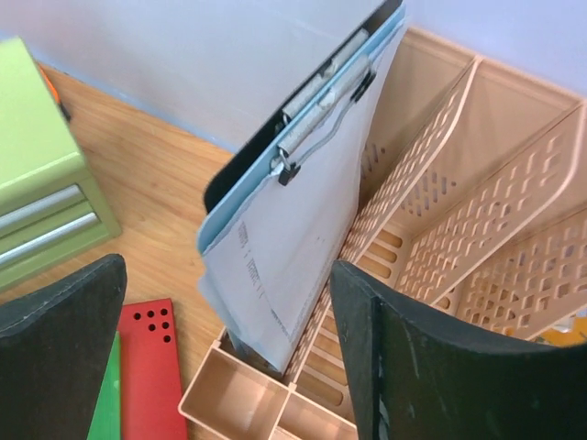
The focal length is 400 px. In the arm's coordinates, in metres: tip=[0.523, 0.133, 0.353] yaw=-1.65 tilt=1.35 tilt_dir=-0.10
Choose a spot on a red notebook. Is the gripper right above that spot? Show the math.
Red notebook: pixel (152, 421)
Where the gripper would land: (212, 360)
Offset right in the image: about -0.058 m
Offset up in the image: about -0.054 m
Image right, in the arm's axes = (cos(yaw), sin(yaw)) = (cos(-1.65), sin(-1.65)) = (-0.079, -0.997)
Image up, in the arm's axes = (-sin(yaw), cos(yaw)) = (0.997, -0.079)
Move = offset right * image right + offset up * image up = -0.058 * (-0.079, -0.997) + (-0.054) * (0.997, -0.079) = (-0.049, 0.062) m
Target = tip + move = (0.523, 0.133) + (-0.049, 0.062) = (0.474, 0.195) m
Distance to move = sqrt((-0.049)^2 + 0.062^2) = 0.079 m
Lined up (within 0.02 m)? 0.079 >= 0.02, so no
